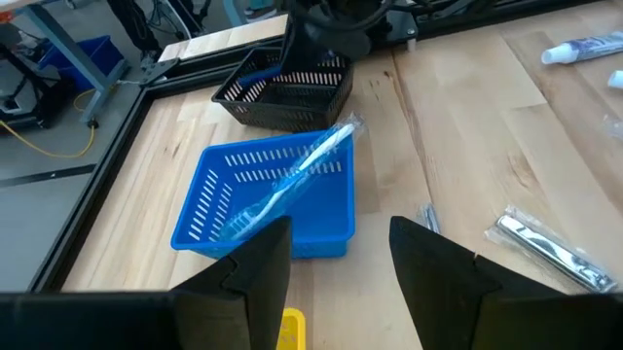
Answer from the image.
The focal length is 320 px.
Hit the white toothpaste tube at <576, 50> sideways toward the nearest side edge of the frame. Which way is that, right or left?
right
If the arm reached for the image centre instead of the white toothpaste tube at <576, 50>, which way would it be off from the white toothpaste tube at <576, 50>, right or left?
left
